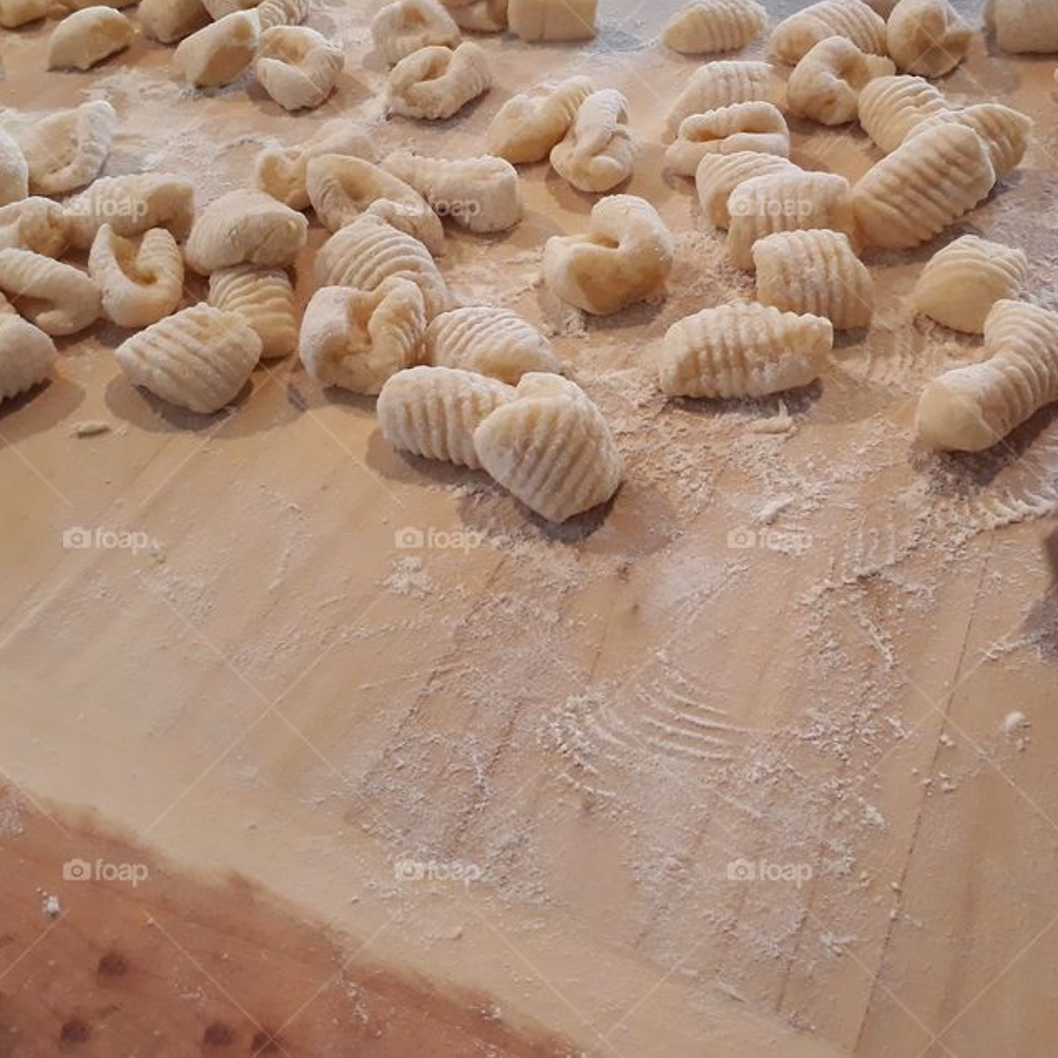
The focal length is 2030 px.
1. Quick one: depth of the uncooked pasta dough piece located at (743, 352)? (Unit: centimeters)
Around 36.4 cm.
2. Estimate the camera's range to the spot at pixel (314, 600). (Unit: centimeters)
Around 34.5 cm.
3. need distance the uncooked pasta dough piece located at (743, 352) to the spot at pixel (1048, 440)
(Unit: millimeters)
Around 56 mm.
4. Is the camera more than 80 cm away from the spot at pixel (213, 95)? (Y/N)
N.
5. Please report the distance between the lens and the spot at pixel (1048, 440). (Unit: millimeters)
Around 359 mm.
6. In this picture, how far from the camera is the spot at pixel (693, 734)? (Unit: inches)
Around 12.7 in.
